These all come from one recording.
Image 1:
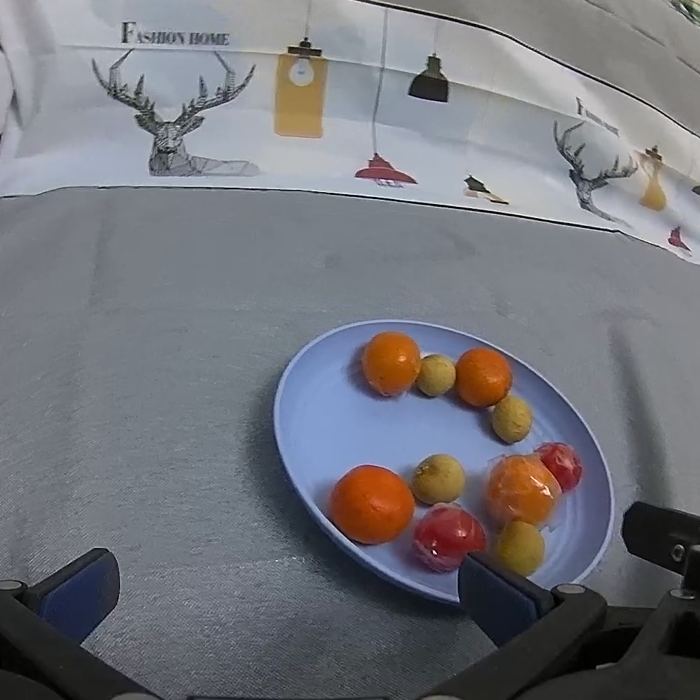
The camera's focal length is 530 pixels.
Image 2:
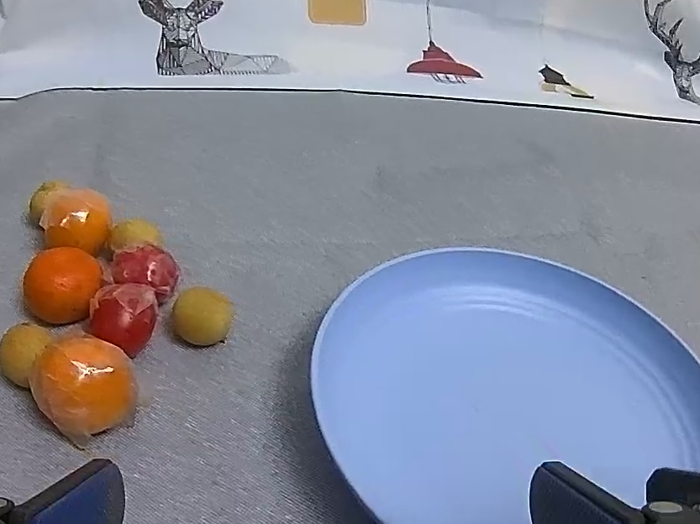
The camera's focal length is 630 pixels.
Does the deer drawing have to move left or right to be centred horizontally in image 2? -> right
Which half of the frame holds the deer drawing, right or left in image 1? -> left
